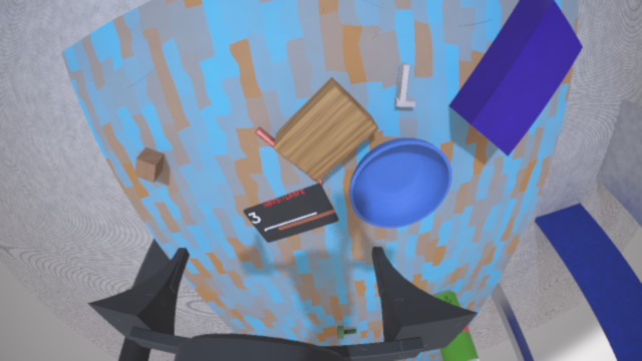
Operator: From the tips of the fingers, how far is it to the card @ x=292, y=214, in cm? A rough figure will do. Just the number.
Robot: 14
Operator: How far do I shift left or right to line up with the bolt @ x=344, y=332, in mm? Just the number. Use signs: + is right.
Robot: +68
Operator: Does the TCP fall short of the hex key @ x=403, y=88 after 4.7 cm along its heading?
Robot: yes
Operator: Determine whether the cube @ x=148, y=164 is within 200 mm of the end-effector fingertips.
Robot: yes
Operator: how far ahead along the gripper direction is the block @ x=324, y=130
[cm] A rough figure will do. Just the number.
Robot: 9
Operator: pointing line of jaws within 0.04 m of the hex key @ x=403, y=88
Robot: no
